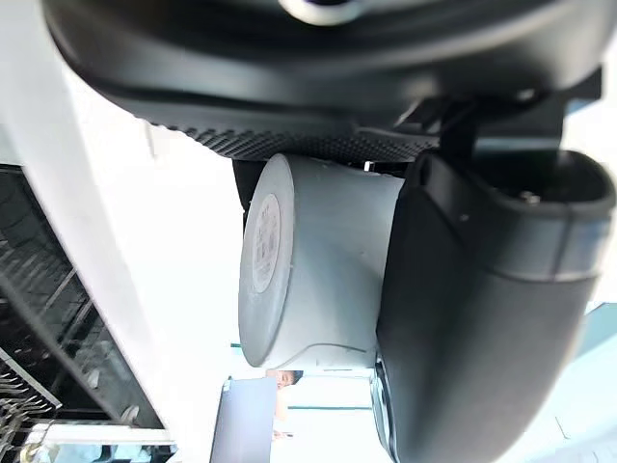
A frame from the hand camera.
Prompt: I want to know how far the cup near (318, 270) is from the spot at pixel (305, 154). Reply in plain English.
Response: My estimate is 3.6 centimeters.

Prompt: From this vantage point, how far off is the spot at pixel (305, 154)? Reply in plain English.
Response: Depth: 8.7 centimeters.

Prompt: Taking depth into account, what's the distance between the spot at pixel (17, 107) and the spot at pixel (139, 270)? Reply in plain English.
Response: Somewhere around 14.9 centimeters.

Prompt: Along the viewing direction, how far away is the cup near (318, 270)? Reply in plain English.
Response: The depth is 7.2 centimeters.

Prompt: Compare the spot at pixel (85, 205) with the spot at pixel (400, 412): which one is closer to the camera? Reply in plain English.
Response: I'd say the spot at pixel (400, 412).

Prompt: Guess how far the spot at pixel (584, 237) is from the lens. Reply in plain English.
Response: Approximately 4.0 centimeters.

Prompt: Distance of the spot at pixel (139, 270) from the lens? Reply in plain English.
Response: The spot at pixel (139, 270) sits about 25.8 centimeters away.

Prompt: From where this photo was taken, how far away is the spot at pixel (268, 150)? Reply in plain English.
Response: 8.9 centimeters from the camera.

